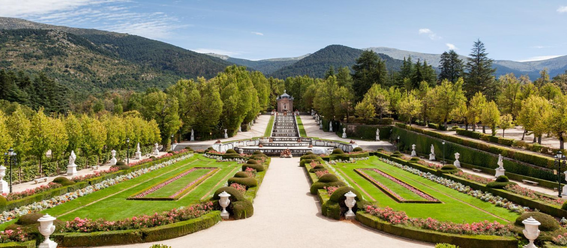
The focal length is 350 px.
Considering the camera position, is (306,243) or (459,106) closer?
(306,243)

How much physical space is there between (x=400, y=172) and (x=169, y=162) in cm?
2203

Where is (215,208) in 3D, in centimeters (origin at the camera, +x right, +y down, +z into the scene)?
(-330, 411, 1681)

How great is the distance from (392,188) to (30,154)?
94.7 feet

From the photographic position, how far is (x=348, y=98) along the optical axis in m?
66.6

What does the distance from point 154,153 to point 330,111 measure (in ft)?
116

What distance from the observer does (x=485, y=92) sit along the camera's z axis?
209 feet

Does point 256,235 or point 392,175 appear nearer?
point 256,235

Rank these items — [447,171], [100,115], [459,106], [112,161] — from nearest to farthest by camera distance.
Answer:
1. [447,171]
2. [112,161]
3. [459,106]
4. [100,115]

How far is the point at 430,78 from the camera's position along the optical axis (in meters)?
72.9

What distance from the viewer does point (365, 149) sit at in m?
49.0

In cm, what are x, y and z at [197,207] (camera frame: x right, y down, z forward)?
(-403, 389, 1617)

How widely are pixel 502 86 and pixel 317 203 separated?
7008 cm

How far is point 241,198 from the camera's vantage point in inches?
674

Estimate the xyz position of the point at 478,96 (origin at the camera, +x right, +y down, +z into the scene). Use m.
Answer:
(26.89, -3.78, 47.69)

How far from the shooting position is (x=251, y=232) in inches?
559

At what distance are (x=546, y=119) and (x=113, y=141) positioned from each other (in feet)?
138

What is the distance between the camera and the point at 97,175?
24.1 m

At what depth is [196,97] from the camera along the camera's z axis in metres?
56.3

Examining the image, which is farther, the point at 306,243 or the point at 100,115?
the point at 100,115

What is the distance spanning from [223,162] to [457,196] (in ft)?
77.2

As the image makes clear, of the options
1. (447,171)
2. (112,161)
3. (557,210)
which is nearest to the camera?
(557,210)

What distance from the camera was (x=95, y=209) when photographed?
696 inches
